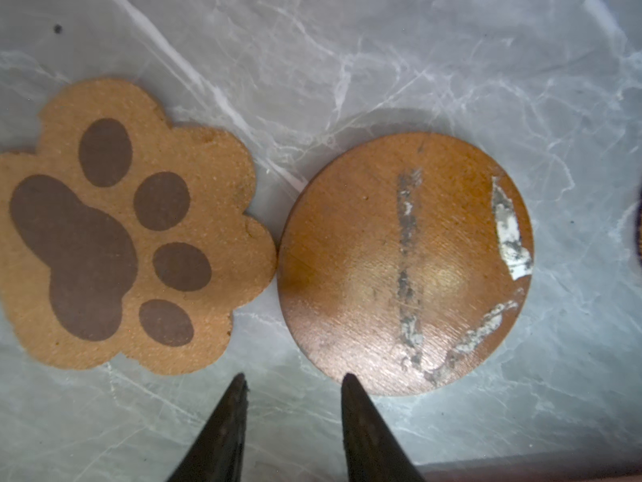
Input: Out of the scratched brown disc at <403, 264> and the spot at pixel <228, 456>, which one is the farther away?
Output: the scratched brown disc at <403, 264>
